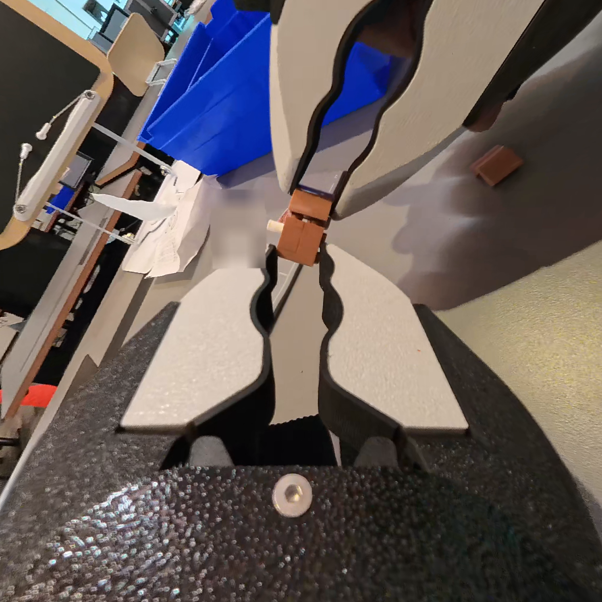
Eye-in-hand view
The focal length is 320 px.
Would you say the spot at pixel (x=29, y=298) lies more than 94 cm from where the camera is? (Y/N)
Y
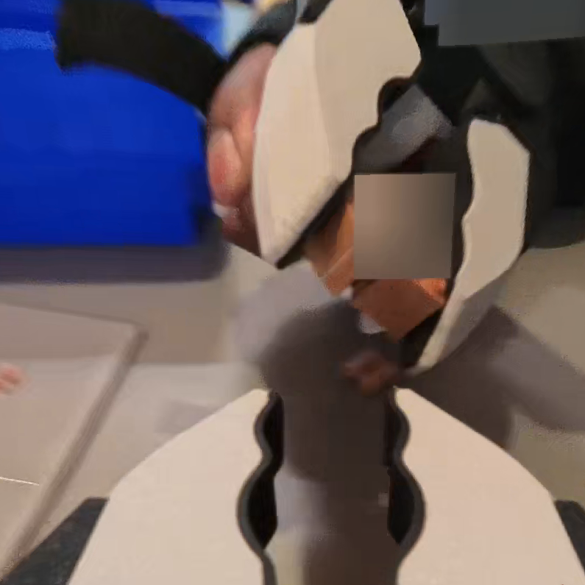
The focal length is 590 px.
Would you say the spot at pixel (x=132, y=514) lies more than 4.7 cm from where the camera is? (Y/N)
Y
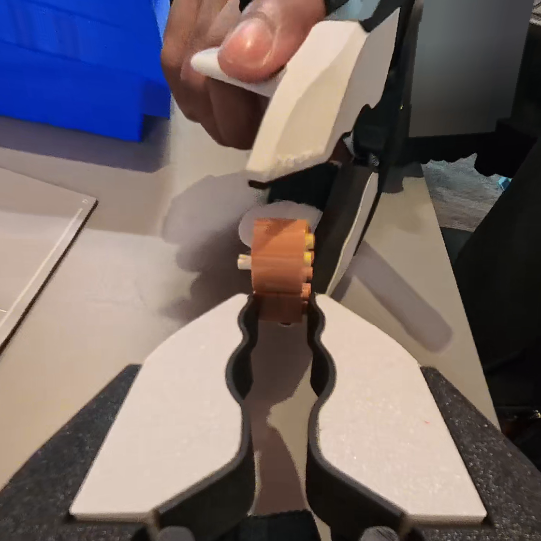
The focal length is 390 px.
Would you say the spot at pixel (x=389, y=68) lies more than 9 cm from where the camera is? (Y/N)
Y
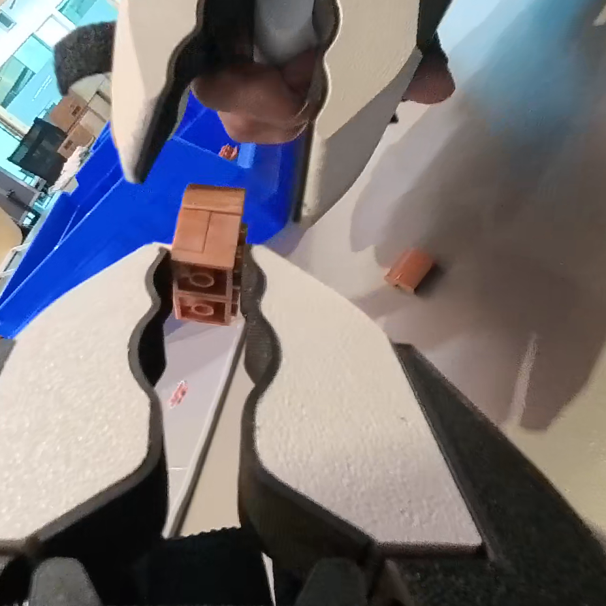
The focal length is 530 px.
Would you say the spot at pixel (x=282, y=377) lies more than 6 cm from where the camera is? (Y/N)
Y
